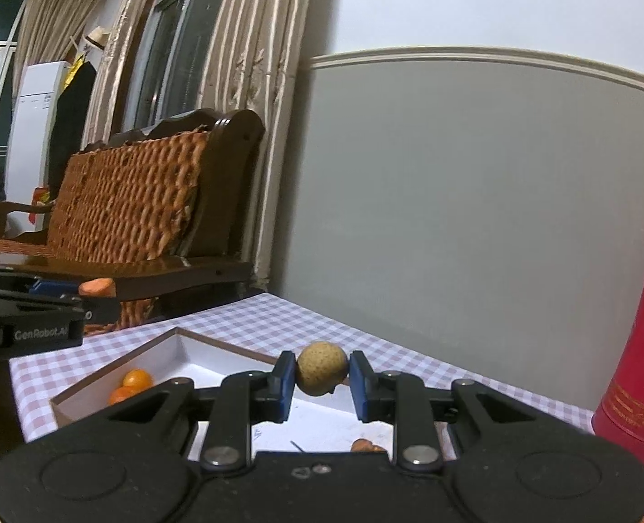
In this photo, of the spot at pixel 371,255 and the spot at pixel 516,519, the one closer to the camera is the spot at pixel 516,519.
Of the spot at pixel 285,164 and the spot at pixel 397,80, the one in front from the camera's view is the spot at pixel 397,80.
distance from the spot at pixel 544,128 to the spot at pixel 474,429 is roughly 55.7 cm
